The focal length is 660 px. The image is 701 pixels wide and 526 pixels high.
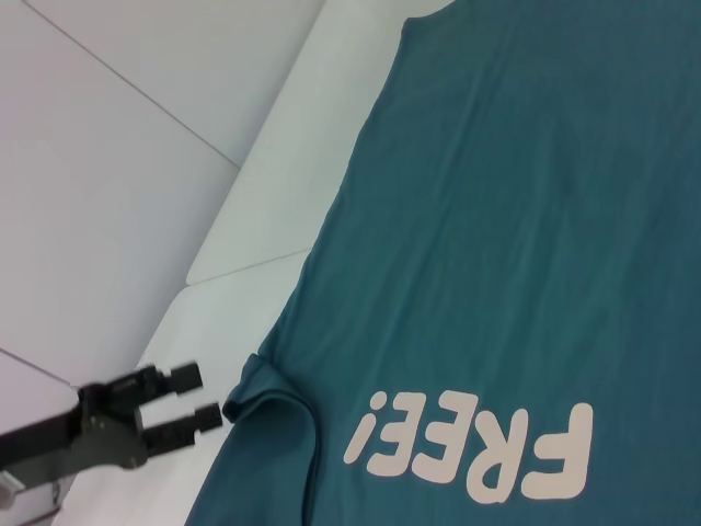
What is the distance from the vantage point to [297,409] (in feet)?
1.695

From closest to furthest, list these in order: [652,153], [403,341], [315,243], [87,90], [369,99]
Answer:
[652,153]
[403,341]
[315,243]
[369,99]
[87,90]

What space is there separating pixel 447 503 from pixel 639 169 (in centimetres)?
22.0

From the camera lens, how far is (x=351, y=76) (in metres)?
0.871

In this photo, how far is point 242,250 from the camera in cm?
82.1

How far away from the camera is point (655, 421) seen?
297 millimetres

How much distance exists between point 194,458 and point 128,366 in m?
0.348

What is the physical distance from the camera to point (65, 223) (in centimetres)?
87.3

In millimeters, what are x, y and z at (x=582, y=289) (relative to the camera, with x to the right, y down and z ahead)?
(124, 14, 370)

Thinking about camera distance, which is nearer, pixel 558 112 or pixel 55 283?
pixel 558 112

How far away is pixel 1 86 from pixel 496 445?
2.534ft

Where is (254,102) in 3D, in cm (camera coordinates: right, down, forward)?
(-16.5, -26.0, 106.1)

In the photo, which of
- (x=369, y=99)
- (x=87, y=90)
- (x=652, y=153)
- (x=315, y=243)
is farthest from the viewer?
(x=87, y=90)

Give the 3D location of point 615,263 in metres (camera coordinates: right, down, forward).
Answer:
(0.140, -0.001, 0.364)

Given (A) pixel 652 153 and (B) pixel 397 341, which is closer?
(A) pixel 652 153

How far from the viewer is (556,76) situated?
50.5cm

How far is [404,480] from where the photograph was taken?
0.393 metres

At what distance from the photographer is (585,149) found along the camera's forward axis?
17.12 inches

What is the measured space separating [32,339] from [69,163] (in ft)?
0.759

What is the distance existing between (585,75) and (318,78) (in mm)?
557

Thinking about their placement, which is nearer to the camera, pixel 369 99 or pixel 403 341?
pixel 403 341

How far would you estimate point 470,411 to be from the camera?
383 mm

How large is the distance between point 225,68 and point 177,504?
682 mm
